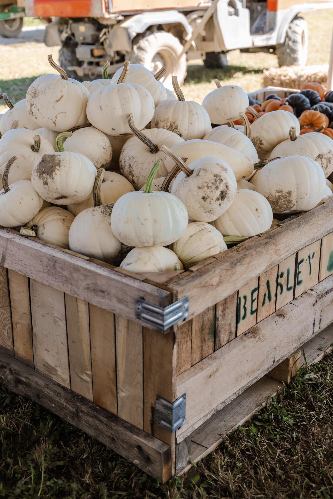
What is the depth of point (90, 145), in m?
1.888
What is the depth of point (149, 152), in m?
1.864
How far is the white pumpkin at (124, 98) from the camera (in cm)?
185.5
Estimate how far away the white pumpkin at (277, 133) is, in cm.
218.2
